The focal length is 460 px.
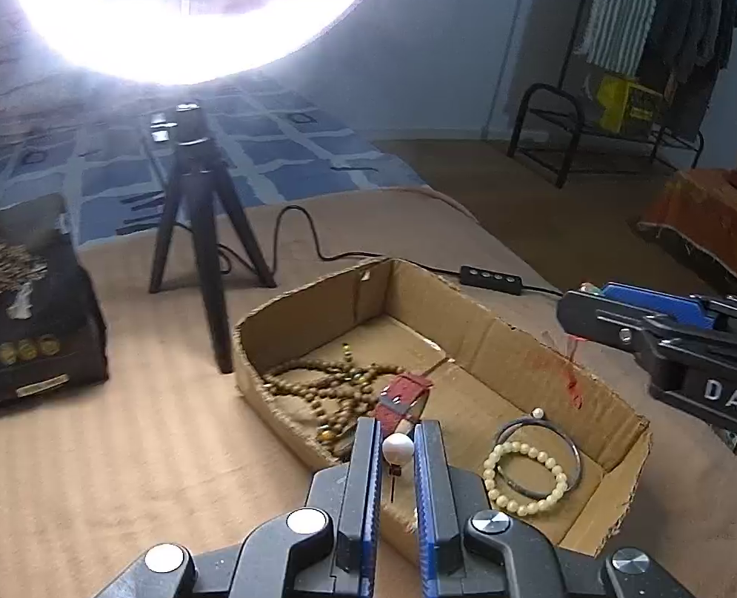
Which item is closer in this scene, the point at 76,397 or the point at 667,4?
the point at 76,397

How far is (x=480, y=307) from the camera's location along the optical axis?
0.352 metres

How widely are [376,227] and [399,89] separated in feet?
4.786

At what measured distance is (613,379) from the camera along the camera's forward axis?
0.393 metres

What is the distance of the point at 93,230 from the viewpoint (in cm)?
51.0

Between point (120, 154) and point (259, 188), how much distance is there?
32.5 centimetres

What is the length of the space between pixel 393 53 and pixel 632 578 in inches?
75.14

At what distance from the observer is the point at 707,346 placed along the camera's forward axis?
0.108 m

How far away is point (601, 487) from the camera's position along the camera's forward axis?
28.2cm

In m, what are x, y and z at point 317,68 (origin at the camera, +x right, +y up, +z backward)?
(-0.200, 0.866, -1.556)

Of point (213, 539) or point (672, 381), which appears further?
point (213, 539)

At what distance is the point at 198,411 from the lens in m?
0.315

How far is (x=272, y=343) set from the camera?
334 mm

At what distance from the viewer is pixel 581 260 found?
129.7 centimetres

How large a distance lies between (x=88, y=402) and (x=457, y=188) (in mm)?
1471

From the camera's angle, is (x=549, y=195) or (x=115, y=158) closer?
(x=115, y=158)

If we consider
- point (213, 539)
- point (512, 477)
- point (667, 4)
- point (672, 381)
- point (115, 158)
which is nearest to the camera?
point (672, 381)

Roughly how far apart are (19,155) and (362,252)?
0.772 meters

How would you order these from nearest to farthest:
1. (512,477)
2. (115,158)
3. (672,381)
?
(672,381) < (512,477) < (115,158)

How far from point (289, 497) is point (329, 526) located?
0.691 feet

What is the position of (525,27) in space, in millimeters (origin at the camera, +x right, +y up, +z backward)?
(729, 1316, -1816)

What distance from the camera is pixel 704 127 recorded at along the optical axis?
237.7cm

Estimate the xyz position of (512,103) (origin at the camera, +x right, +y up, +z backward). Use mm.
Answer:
(710, 996, -2075)
